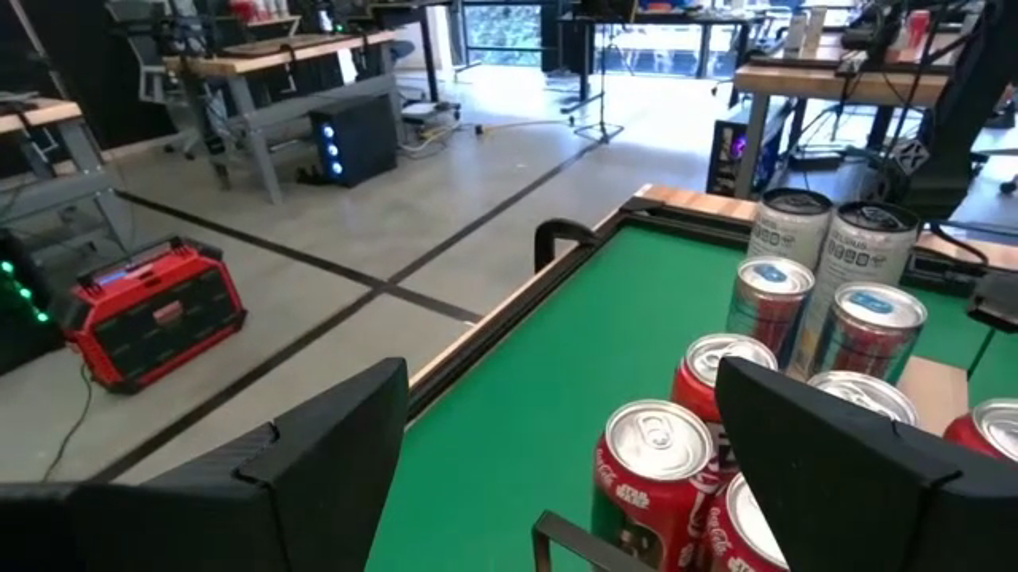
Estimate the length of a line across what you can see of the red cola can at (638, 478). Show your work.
Real size ≈ 5.9 cm
Opposite edges: (595, 465), (710, 501)
Size in the image = √((710 − 595)² + (501 − 465)²) = 121 px
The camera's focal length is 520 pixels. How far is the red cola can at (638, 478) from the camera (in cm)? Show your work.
Depth = focal length × real size ÷ size in the image = 520 × 5.9 ÷ 121 = 25.4 cm
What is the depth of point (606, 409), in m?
0.527
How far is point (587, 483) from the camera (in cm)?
45.4
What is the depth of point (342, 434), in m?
0.076
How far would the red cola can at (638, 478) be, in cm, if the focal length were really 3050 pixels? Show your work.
Depth = focal length × real size ÷ size in the image = 3050 × 5.9 ÷ 121 = 148.7 cm
